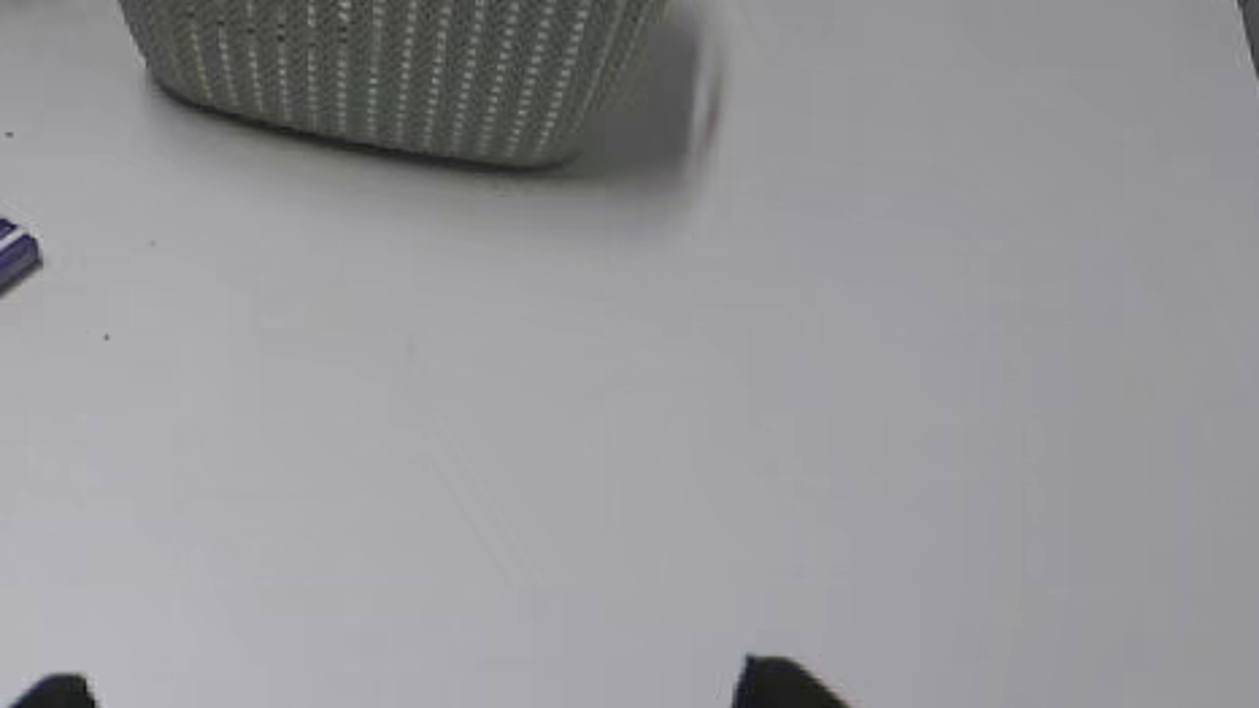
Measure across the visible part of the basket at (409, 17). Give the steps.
Physical size ≈ 18.3 cm
Opposite edges: (131, 32), (647, 32)
Apparent size = 647 - 131 = 516 px
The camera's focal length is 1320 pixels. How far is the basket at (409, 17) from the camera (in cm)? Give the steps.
Distance from the camera = focal length · physical size / apparent size = 1320 · 18.3 / 516 = 46.8 cm
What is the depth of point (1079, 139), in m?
0.55
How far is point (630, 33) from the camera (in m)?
0.45
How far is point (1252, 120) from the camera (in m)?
0.56
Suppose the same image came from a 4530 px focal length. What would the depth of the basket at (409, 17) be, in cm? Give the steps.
Distance from the camera = focal length · physical size / apparent size = 4530 · 18.3 / 516 = 160.7 cm
